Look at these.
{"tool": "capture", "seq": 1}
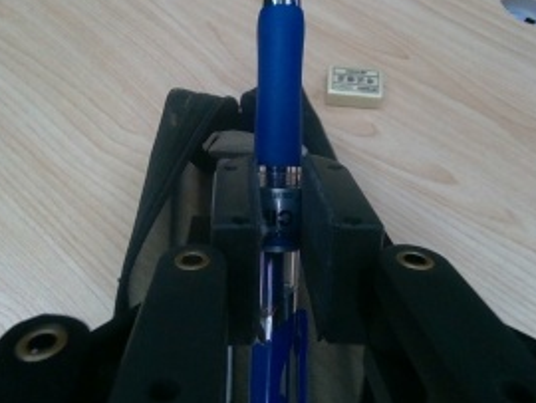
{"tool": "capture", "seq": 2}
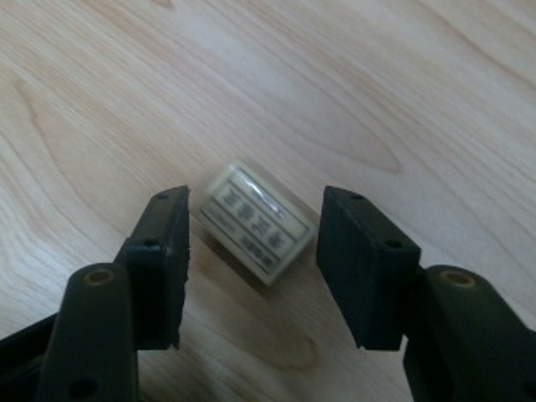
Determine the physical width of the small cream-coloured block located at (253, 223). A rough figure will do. ~2 centimeters
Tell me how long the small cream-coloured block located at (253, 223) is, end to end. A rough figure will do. ~3 centimeters
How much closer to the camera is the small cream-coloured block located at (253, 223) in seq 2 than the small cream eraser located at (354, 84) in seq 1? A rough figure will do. 15 centimeters
